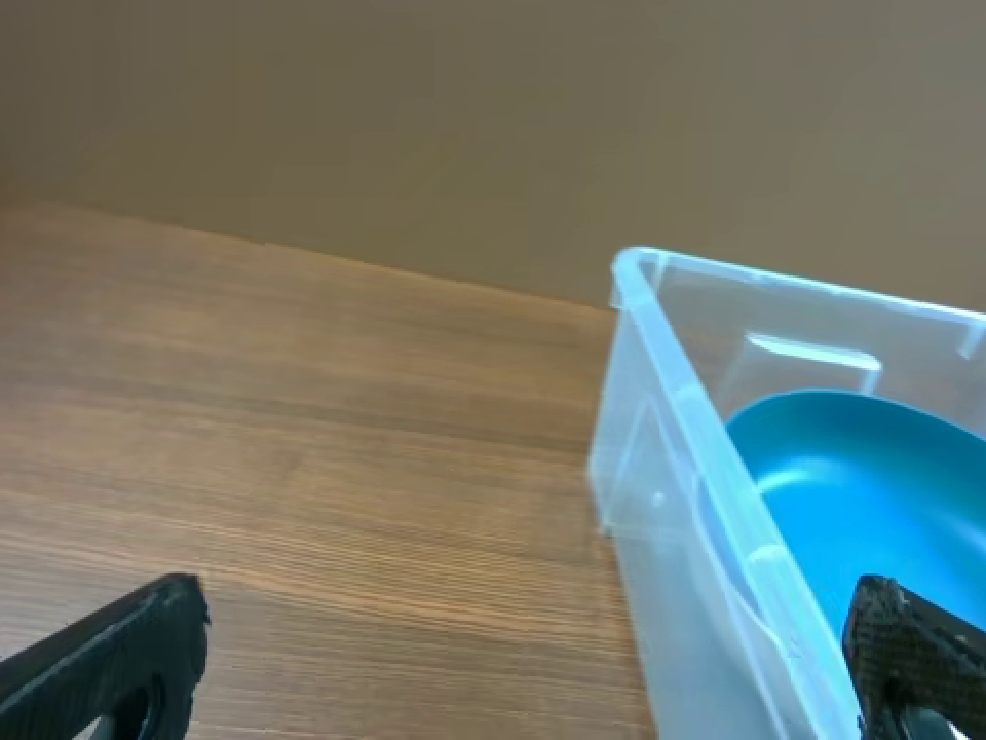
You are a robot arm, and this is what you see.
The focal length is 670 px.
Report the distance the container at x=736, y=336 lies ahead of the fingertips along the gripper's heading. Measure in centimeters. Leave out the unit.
29.4
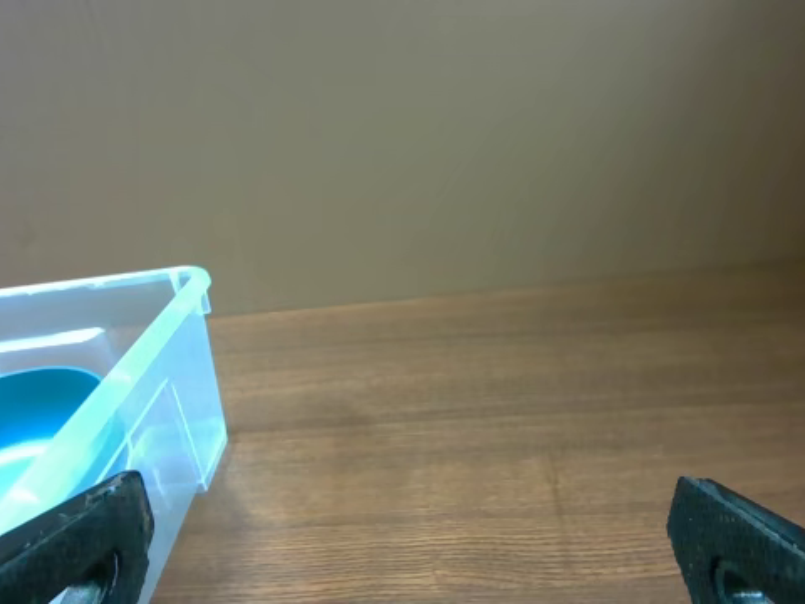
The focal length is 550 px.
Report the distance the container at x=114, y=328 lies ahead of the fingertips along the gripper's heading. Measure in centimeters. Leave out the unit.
28.9
